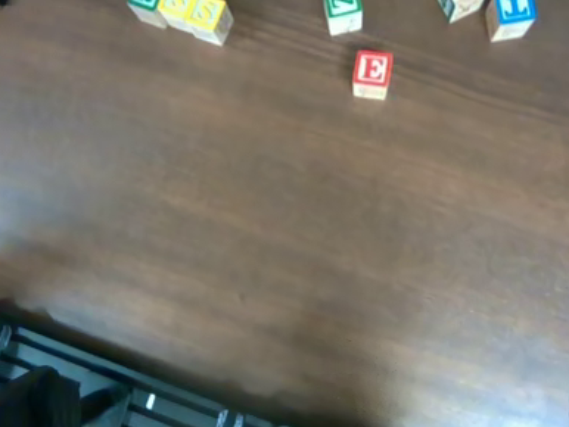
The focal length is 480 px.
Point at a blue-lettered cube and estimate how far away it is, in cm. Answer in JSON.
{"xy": [513, 12], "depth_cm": 40.5}
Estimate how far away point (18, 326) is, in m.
0.436
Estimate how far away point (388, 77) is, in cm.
41.1
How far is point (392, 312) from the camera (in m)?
0.418
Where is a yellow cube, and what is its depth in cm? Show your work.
Pixel: (208, 18)
Endpoints: (191, 11), (231, 27)
Size in pixels = sqrt((231 - 191)^2 + (27 - 11)^2) = 43 px
Physical size ≈ 3.9 cm
Depth = focal length * physical size / size in pixels = 480 * 3.9 / 43 = 43.5 cm
